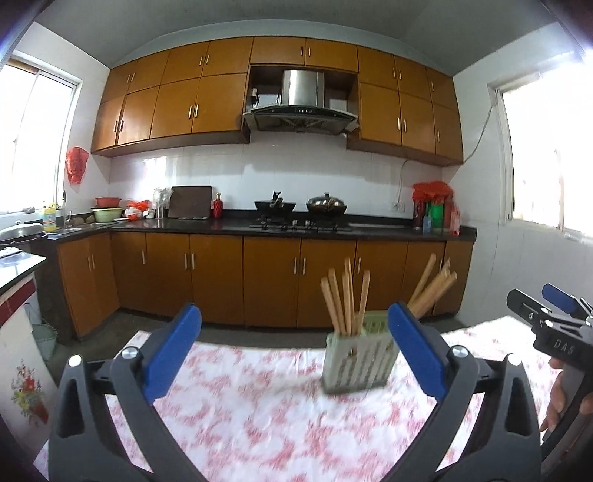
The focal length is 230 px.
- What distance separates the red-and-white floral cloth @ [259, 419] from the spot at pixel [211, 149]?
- About 2.03 m
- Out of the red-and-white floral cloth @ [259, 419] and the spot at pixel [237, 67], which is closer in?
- The red-and-white floral cloth @ [259, 419]
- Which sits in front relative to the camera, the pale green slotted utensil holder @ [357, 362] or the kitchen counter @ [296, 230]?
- The pale green slotted utensil holder
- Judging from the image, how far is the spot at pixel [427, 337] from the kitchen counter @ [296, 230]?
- About 1.39 m
